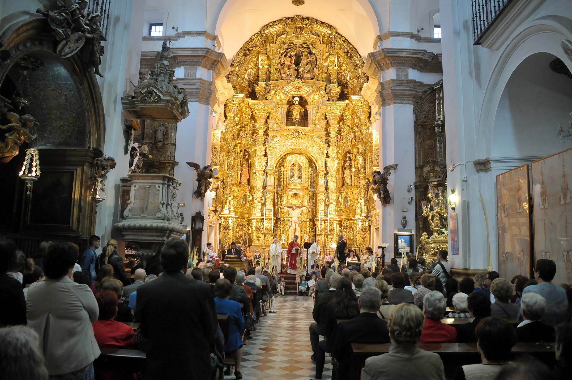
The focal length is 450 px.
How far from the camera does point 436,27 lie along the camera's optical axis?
19.2 meters

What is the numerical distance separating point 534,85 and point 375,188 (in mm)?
8448

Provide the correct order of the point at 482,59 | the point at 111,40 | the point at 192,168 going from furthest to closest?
the point at 192,168
the point at 482,59
the point at 111,40

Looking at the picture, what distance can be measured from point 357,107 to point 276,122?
4312 mm

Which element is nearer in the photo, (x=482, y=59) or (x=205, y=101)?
(x=482, y=59)

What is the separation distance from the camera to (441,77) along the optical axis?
18172 mm

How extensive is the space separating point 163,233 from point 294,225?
52.0ft

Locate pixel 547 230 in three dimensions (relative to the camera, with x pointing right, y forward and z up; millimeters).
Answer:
(4295, 7473, -668)

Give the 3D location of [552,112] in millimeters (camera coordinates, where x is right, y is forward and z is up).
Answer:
(5641, 9609, 1645)

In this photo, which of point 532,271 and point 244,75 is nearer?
point 532,271

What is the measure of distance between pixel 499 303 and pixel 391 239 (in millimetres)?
12488

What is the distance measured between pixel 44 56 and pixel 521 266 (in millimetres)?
8945

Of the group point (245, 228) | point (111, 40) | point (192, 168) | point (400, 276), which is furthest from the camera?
point (245, 228)

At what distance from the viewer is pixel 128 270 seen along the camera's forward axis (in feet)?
32.7

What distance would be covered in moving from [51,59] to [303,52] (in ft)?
61.2

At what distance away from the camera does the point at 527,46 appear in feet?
27.8

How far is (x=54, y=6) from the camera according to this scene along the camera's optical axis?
6.94m

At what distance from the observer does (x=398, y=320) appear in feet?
8.24

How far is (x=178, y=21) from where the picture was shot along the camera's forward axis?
18.5 m

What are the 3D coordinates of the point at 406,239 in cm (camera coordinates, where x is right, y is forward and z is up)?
(435, 1639, -180)

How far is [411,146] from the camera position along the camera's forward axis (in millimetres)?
17141

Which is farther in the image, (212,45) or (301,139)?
(301,139)

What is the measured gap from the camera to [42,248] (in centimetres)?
566
